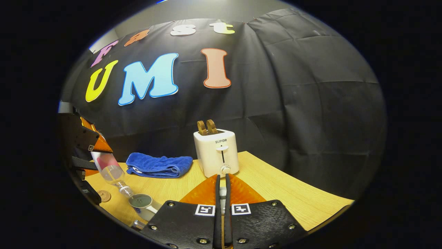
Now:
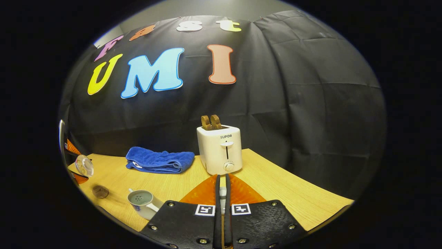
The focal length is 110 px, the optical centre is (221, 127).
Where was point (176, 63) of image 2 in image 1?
[171, 68]
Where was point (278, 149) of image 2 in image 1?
[275, 150]
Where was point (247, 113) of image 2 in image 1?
[243, 116]
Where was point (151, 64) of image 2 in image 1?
[146, 70]
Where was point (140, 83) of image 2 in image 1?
[136, 90]
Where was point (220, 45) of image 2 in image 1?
[214, 48]
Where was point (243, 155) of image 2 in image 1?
[240, 157]
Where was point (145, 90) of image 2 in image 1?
[141, 96]
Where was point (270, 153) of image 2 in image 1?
[268, 154]
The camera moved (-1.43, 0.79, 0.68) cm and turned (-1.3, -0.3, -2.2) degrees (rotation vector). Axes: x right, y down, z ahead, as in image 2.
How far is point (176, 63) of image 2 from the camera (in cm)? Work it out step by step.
Match in image 1: (171, 68)
Lens distortion: too large to triangulate
Estimated depth ≈ 45.0 cm
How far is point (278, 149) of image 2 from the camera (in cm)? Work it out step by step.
Match in image 1: (275, 150)
Lens distortion: too large to triangulate
Estimated depth ≈ 54.5 cm
